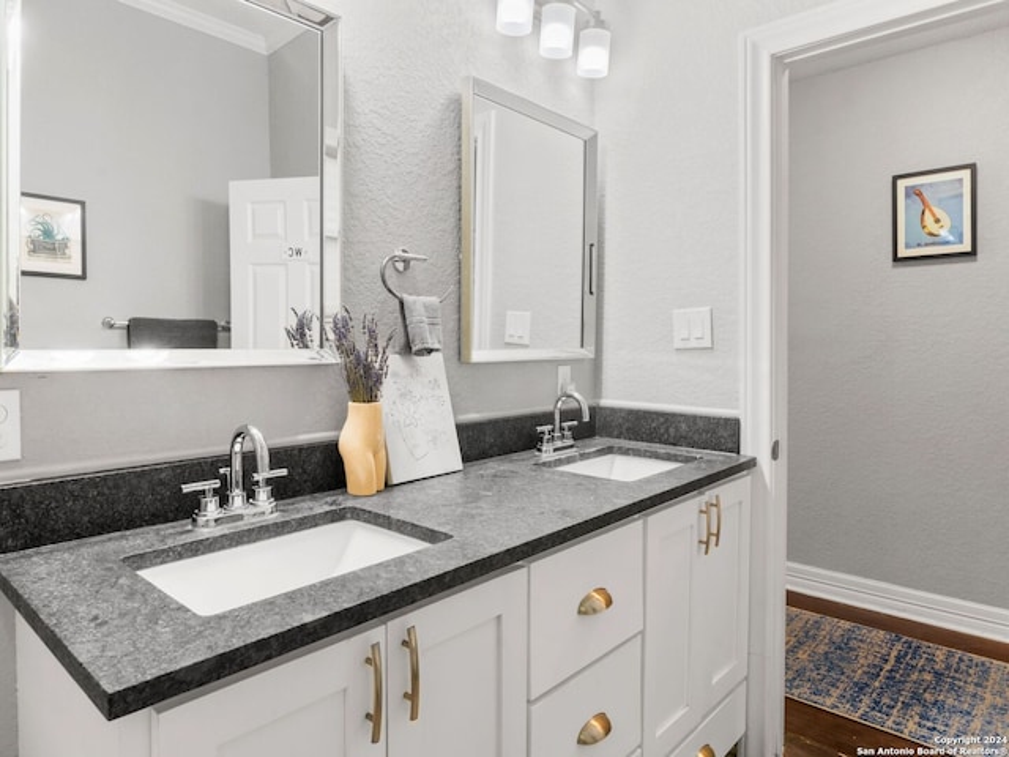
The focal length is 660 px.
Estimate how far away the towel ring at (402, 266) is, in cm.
158.2
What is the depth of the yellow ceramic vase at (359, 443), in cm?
137.1
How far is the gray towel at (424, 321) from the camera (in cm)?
155.5
